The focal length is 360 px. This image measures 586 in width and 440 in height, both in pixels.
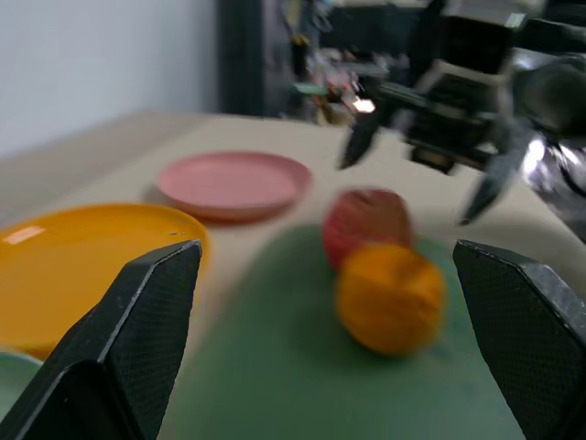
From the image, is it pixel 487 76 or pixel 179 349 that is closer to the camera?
pixel 179 349

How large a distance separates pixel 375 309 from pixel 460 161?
12.1 cm

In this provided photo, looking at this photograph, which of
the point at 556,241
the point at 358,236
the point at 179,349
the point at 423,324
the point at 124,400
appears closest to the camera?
the point at 124,400

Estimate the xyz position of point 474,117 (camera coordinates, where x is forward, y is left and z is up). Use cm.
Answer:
(22.8, -11.6, 6.6)

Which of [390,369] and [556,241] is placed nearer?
[390,369]

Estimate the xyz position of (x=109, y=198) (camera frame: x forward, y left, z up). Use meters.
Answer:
(0.424, 0.216, 0.027)

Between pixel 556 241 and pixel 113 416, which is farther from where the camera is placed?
pixel 556 241

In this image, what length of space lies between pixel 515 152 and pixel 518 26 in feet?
0.22

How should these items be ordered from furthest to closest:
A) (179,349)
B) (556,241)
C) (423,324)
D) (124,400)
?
(556,241)
(423,324)
(179,349)
(124,400)

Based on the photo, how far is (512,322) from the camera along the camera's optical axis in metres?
0.07

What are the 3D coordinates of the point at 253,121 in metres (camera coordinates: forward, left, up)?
(0.808, 0.088, 0.223)

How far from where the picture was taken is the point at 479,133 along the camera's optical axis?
0.23 m

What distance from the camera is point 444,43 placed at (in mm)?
216

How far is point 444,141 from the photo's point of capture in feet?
0.82

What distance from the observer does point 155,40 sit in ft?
2.81

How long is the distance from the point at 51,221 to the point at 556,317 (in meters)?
0.39

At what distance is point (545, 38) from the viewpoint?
7.92 inches

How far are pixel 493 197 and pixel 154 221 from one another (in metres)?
0.29

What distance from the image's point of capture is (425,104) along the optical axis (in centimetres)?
23.9

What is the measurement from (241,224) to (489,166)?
24.6 cm

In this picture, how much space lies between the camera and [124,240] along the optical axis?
33.4cm

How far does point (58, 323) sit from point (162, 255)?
0.698ft

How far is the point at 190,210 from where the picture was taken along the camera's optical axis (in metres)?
0.38
